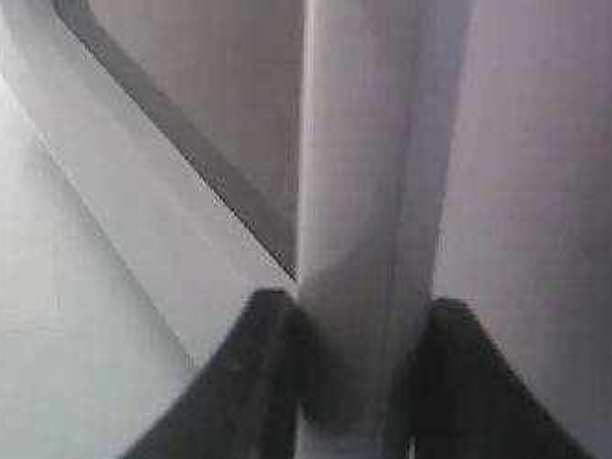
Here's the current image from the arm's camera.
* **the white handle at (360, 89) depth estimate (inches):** 4
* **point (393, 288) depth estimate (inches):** 4
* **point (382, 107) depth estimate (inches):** 4
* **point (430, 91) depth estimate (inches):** 4
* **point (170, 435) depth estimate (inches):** 3
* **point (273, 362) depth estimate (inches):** 4
